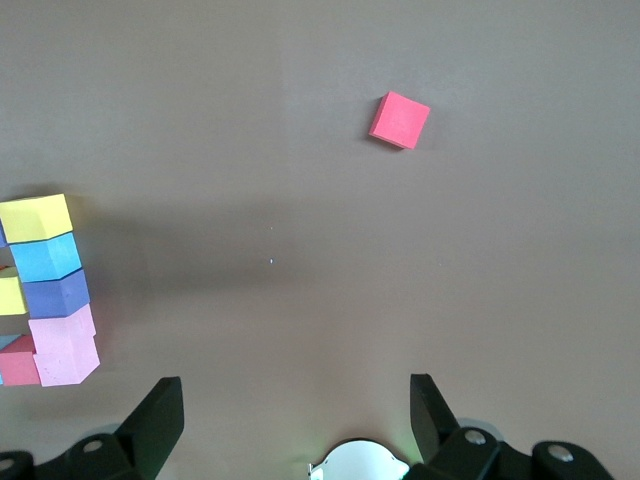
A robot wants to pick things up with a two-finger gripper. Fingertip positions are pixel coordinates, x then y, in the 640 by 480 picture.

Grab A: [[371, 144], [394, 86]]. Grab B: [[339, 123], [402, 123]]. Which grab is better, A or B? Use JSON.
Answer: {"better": "A", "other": "finger_hits_object"}

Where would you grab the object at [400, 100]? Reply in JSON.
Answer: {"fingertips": [[370, 111], [423, 132]]}

